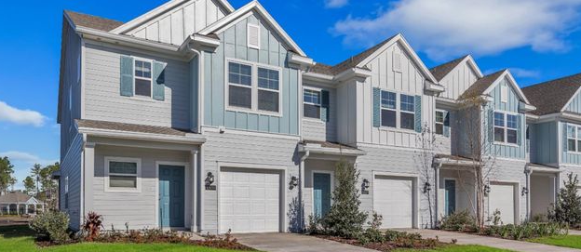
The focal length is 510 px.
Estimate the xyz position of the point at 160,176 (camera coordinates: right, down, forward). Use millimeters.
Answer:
(-3731, 1444, 14583)

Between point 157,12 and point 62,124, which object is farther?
point 62,124

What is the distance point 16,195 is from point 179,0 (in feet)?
222

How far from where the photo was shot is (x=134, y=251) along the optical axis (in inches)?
412

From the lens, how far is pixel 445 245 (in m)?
13.6

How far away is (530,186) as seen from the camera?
2518 cm

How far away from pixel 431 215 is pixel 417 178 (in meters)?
1.56

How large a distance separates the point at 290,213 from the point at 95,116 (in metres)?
6.44

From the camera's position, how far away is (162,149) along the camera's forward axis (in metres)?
14.2

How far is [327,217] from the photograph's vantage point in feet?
50.2

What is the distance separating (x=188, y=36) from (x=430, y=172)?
34.0 ft

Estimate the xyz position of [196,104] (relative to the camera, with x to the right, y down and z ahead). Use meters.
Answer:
(-2.69, -0.62, 14.63)

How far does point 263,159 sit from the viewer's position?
1539cm

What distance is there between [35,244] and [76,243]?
1.11m

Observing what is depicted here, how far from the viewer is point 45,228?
12.1 meters

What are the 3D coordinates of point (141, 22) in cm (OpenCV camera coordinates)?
(-441, -305, 1495)

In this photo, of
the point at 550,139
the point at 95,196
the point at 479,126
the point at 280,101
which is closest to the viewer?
the point at 95,196

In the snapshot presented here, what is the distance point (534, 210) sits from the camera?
25.0 metres

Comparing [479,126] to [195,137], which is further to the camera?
[479,126]

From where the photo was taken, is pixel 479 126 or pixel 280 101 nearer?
pixel 280 101

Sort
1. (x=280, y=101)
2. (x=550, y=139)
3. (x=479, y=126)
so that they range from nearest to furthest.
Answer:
(x=280, y=101)
(x=479, y=126)
(x=550, y=139)

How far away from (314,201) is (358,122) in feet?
10.1

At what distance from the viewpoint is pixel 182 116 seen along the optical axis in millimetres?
15420
